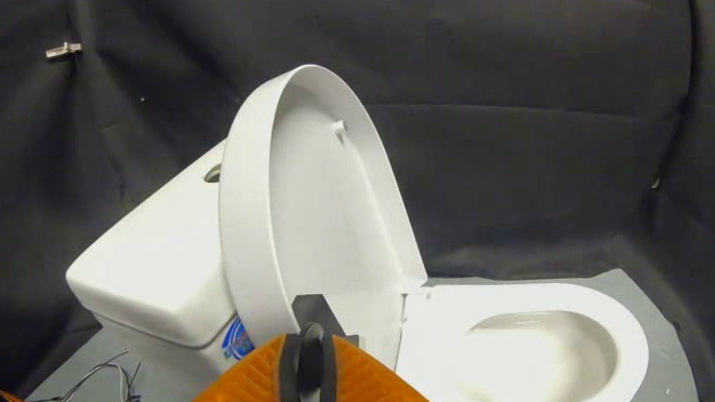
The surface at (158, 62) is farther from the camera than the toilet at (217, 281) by 0.58 meters.
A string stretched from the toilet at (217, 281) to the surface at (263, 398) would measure 0.10 meters.
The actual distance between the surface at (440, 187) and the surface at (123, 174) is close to 0.96 meters.
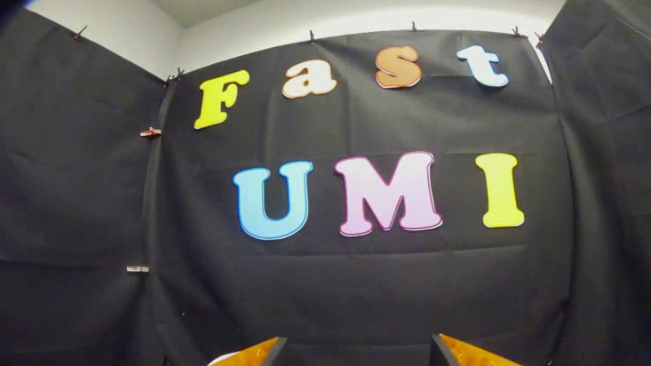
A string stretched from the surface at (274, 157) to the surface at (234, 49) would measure 1.09 meters.
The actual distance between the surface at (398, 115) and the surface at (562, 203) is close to 0.76 meters.
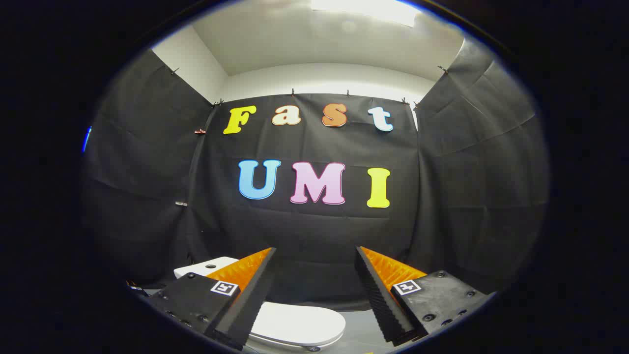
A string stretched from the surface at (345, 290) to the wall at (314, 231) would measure 0.55 meters.
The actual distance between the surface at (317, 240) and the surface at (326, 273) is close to 0.28 meters.
